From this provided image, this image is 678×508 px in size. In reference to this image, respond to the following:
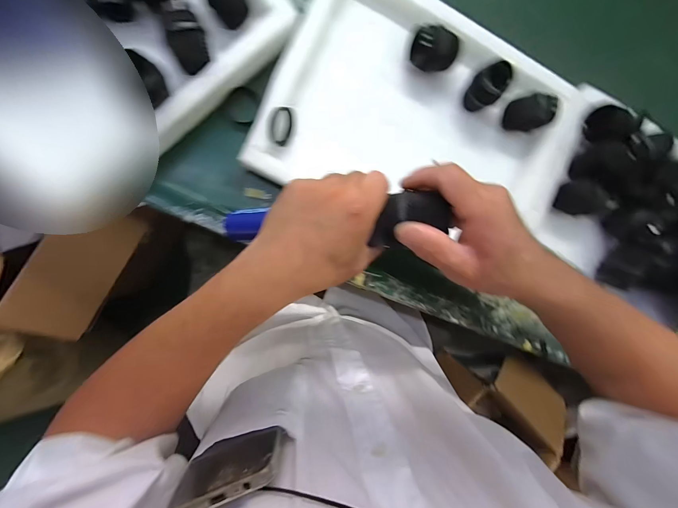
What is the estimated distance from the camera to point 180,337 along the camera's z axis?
0.229m

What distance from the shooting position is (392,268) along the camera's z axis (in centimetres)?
41.6

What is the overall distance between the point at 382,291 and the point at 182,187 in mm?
290

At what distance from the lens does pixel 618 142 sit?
388mm

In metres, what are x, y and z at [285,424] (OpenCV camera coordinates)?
(-0.044, 0.142, 0.251)

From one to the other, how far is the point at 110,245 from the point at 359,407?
23.38 inches

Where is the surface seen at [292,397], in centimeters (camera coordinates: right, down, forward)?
(-4.5, 13.8, 29.0)

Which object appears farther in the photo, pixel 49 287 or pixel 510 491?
pixel 49 287

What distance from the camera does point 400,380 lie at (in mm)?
305

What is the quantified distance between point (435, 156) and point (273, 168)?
217 mm

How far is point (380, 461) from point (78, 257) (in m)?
0.638

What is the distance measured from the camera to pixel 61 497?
19.3cm

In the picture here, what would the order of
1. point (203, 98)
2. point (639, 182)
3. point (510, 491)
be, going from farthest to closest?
point (639, 182)
point (203, 98)
point (510, 491)

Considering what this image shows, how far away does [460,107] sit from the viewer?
409mm

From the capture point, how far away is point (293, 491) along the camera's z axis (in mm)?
205

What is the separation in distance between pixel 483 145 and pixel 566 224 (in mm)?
155

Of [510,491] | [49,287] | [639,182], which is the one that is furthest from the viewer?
[49,287]

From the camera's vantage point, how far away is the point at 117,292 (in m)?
0.606

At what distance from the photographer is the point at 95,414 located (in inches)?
8.96

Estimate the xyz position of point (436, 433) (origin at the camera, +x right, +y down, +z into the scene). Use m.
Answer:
(0.078, 0.145, 0.244)

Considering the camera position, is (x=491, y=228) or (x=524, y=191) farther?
(x=524, y=191)

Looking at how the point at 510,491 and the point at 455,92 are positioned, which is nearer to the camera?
the point at 510,491

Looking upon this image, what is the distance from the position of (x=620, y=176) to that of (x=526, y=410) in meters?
0.478
